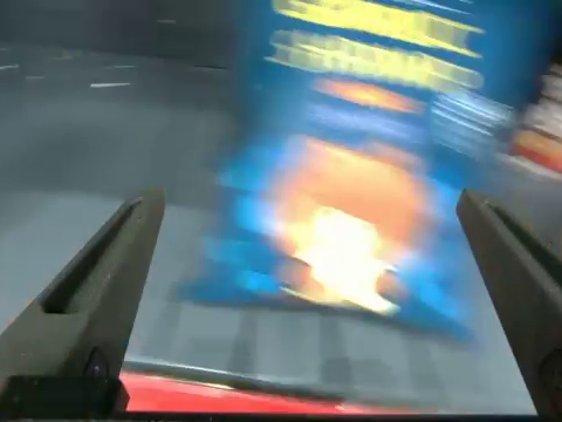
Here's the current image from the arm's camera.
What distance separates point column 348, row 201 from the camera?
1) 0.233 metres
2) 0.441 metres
1

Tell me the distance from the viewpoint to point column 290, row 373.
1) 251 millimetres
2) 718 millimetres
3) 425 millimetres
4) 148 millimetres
1

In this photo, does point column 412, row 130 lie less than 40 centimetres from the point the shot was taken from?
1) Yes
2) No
1

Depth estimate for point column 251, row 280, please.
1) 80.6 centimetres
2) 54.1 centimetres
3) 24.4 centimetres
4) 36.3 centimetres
3

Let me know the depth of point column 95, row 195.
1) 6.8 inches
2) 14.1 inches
2

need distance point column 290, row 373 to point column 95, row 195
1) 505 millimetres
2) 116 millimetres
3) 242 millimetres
3

